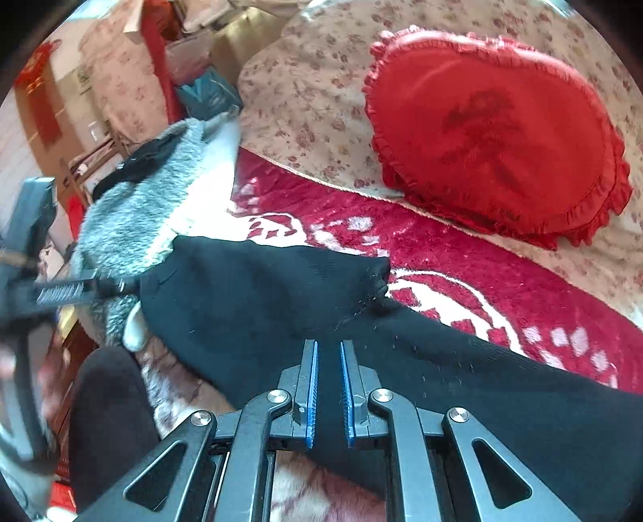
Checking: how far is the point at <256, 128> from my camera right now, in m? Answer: approximately 0.56 metres
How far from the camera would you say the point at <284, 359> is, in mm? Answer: approximately 173 millimetres
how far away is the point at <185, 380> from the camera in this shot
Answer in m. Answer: approximately 0.20 metres
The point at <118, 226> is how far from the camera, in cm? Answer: approximately 27 centimetres
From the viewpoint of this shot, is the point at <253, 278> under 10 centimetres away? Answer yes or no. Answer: no
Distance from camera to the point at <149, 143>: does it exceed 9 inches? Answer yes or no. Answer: yes
